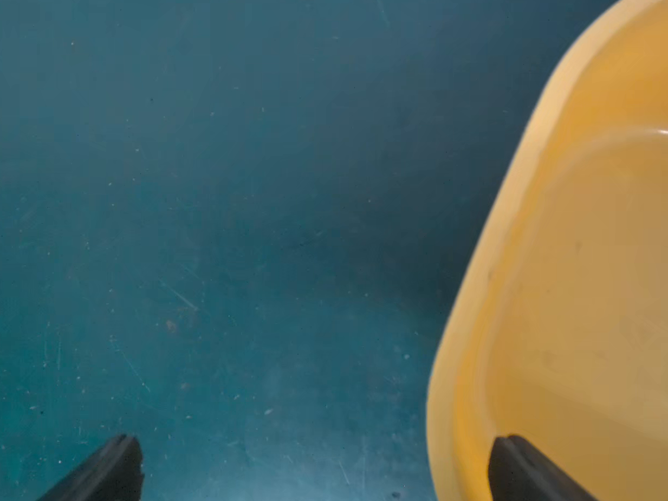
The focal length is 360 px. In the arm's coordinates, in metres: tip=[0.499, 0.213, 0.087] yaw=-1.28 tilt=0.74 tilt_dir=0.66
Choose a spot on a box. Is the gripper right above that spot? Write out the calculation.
Box: pixel (649, 272)
Spot straight below the gripper: (358, 412)
Error right in the picture: about 0.111 m
Error up in the picture: about 0.052 m
Picture right, in the arm's axes = (cos(yaw), sin(yaw)) = (cos(-1.28), sin(-1.28)) = (0.287, -0.958)
Picture up, in the arm's axes = (-sin(yaw), cos(yaw)) = (0.958, 0.287)
Move = error right * picture right + error up * picture up = 0.111 * (0.287, -0.958) + 0.052 * (0.958, 0.287) = (0.082, -0.091) m
Goal = tip + move = (0.499, 0.213) + (0.082, -0.091) = (0.581, 0.122) m
Distance to move = sqrt(0.082^2 + (-0.091)^2) = 0.122 m
Lined up (within 0.02 m)? 0.122 >= 0.02, so no
